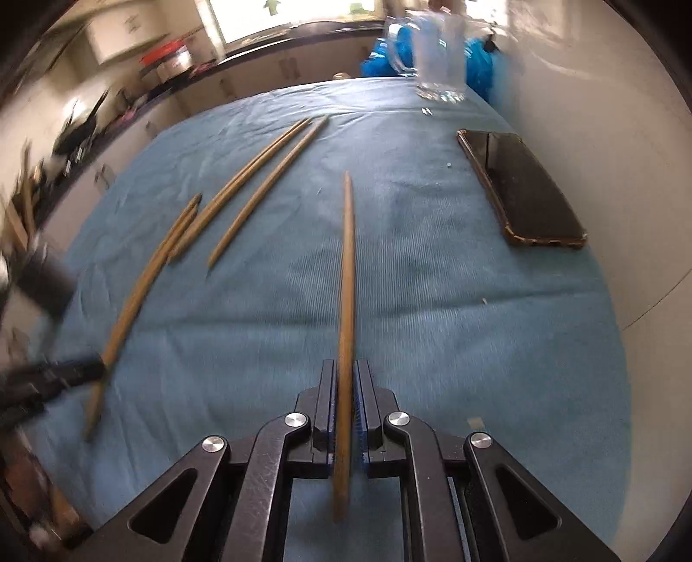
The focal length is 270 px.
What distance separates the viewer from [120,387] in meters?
0.139

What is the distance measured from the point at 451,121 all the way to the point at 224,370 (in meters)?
0.343

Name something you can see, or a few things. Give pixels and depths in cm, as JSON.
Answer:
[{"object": "single chopstick", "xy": [347, 277], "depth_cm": 15.6}, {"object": "phone", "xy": [519, 190], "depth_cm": 16.7}]

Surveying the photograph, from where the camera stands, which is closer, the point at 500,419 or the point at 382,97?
the point at 500,419

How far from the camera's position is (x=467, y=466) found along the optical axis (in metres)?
0.060

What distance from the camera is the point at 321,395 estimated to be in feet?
0.309

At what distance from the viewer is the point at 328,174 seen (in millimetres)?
215

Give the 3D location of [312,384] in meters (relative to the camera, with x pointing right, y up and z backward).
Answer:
(-0.015, -0.043, -0.129)

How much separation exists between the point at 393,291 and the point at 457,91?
1.182 ft

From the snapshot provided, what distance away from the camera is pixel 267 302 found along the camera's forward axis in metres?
0.157

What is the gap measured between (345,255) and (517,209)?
134 mm

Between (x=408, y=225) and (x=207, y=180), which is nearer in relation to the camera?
(x=408, y=225)

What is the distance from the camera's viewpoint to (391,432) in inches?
2.97

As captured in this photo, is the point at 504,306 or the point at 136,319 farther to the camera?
the point at 136,319

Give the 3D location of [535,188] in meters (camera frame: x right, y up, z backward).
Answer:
(0.164, 0.093, -0.166)

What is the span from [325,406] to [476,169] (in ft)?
0.727

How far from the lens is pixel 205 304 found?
6.45 inches

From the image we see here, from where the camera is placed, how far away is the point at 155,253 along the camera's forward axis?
20.2 cm
